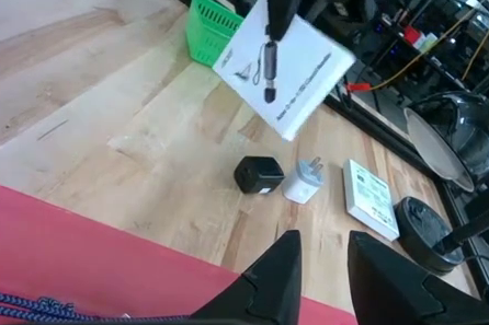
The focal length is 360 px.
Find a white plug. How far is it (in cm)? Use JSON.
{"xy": [302, 183], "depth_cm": 40.3}
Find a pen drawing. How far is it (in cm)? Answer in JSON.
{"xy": [272, 55], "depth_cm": 31.1}
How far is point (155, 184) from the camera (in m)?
0.309
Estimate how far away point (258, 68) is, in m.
0.320
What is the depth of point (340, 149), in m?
0.599
